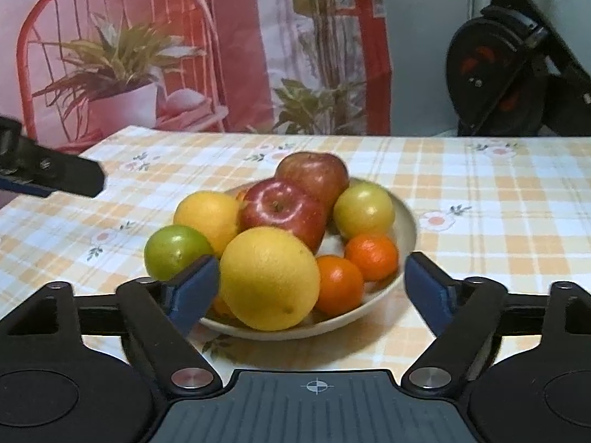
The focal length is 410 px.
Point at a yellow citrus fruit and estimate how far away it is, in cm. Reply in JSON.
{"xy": [269, 273], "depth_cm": 20.5}
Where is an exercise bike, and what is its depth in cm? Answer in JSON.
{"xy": [503, 83], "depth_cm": 122.9}
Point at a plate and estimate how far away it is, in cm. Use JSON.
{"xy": [404, 232], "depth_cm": 30.0}
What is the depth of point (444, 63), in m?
1.576
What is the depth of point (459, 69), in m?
1.422
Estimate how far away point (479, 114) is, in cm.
139.5
